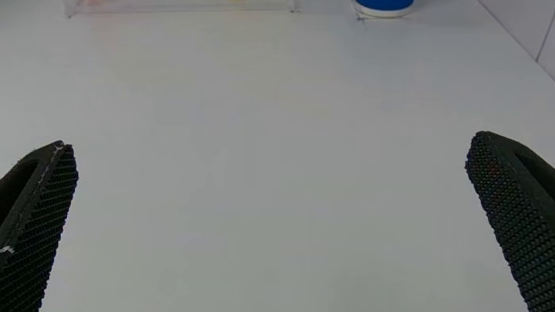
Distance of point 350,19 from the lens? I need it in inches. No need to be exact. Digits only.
21
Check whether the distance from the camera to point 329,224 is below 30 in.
yes
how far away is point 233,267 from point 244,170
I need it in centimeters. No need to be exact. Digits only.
8
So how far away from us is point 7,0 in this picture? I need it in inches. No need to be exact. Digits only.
22
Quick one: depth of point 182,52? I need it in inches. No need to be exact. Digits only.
18
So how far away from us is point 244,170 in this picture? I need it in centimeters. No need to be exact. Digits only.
33
